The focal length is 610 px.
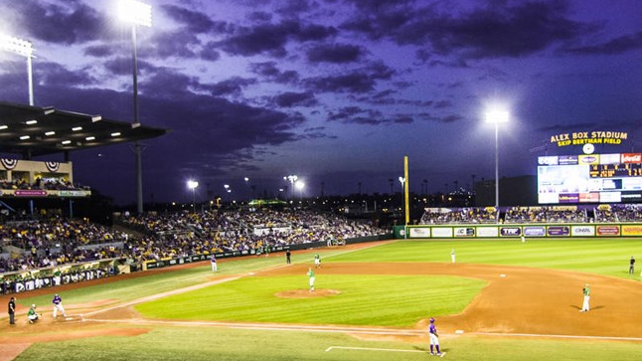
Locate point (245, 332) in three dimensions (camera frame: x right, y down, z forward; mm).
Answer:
(-3166, 6942, 27734)

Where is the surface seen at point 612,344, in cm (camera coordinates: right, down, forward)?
(1169, 656, 2272)

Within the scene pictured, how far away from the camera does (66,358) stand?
2526 cm

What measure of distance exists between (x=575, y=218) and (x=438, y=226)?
17.8m

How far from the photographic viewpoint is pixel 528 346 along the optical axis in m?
23.3

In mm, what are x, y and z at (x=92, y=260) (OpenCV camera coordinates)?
(-19333, 7234, 56002)

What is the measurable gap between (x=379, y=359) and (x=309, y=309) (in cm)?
1001

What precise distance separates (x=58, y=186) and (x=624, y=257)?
5958 centimetres

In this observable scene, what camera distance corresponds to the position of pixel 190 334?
91.5 ft

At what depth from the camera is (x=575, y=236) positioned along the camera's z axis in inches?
2686

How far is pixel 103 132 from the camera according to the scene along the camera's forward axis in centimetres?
6624

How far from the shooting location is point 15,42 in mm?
65042

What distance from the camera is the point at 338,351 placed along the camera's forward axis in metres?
23.8

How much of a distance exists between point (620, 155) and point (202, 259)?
161 feet

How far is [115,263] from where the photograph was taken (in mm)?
52373

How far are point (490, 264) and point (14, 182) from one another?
48.6m

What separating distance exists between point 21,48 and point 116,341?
47187 millimetres

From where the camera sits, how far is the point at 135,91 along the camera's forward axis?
219 ft
